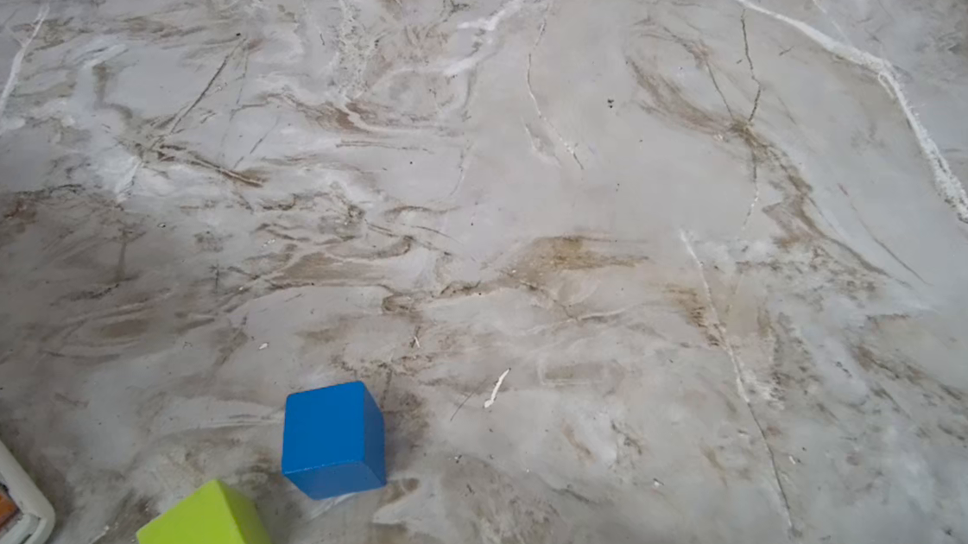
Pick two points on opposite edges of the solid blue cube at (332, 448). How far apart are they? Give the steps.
True span ≈ 3.8 cm
Edge pixels: (321, 388), (341, 494)
Apparent span = √((341 - 321)² + (494 - 388)²) = 108 px
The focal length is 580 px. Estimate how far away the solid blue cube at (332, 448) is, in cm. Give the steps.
Depth = focal length · true span / apparent span = 580 · 3.8 / 108 = 20.4 cm
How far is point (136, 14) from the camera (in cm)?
42.4
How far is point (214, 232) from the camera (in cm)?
30.7
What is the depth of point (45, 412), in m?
0.258
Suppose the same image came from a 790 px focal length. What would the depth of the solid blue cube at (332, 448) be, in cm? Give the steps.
Depth = focal length · true span / apparent span = 790 · 3.8 / 108 = 27.8 cm
